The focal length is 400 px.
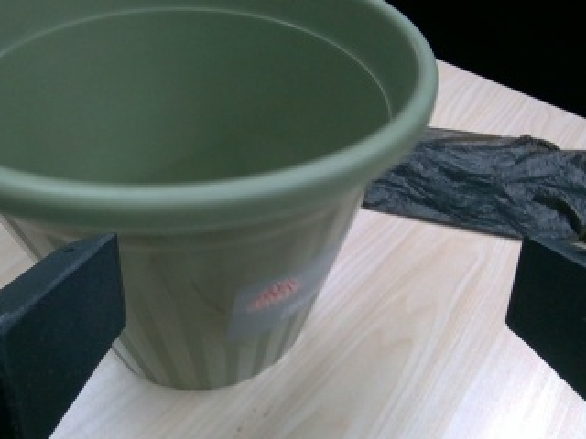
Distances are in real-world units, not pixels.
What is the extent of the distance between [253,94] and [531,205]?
0.291 meters

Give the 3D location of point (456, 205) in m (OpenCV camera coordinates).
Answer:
(0.160, -0.014, 0.394)

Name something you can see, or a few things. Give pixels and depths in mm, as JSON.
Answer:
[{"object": "pot", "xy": [167, 165], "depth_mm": 306}]

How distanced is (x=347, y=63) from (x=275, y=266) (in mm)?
137

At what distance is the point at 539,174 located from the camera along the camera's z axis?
40.5 centimetres

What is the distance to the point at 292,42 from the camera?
0.254m

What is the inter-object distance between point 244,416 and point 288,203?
7.15 inches

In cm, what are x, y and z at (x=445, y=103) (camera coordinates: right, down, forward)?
(20.3, -15.5, 53.4)

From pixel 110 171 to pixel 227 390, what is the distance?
17.2cm

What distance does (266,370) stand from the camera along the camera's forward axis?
27.0cm

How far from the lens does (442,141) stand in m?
0.447

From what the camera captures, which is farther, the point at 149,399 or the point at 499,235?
the point at 499,235

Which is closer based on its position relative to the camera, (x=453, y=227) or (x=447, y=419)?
(x=447, y=419)

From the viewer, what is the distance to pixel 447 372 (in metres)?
0.282

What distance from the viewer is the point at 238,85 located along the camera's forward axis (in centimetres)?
28.0

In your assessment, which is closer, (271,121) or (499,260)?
(271,121)

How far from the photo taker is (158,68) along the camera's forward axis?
0.888 feet

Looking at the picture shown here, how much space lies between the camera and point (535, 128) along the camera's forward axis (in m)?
0.509
